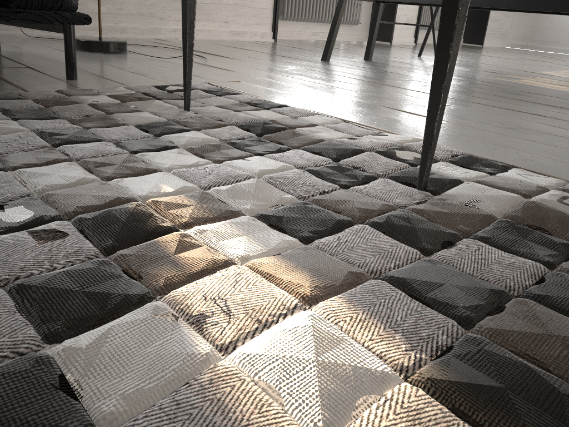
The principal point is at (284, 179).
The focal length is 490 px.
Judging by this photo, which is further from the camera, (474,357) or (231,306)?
(231,306)

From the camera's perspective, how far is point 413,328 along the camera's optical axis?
1.45 feet

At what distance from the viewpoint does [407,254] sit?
584 mm

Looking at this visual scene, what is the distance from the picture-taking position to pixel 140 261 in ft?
1.71

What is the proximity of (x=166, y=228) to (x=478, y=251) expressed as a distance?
39 centimetres

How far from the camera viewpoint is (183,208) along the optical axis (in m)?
0.65

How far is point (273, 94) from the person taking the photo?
5.59 feet

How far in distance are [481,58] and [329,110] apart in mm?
3646

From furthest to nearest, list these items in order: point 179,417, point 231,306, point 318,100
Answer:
point 318,100 > point 231,306 > point 179,417

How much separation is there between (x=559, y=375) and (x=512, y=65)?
13.5 feet

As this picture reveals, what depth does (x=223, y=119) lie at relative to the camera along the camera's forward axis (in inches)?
46.7

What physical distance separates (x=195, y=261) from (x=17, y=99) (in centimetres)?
95

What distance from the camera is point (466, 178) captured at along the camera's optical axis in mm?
871

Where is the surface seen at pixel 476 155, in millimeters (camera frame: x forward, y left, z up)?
(1138, -444, 57)

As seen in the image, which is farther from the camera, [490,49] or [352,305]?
[490,49]

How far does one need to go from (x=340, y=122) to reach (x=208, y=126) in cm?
35

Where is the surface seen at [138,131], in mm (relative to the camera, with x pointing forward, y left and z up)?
(1047, 311, 103)

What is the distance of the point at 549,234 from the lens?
0.68 m

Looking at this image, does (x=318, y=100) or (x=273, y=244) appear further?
(x=318, y=100)

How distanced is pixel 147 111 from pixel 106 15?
2.40 metres

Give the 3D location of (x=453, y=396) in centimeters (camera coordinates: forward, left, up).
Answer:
(37, -13, -16)

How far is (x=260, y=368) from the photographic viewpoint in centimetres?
37

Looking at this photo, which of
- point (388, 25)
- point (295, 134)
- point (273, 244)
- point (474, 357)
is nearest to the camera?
point (474, 357)
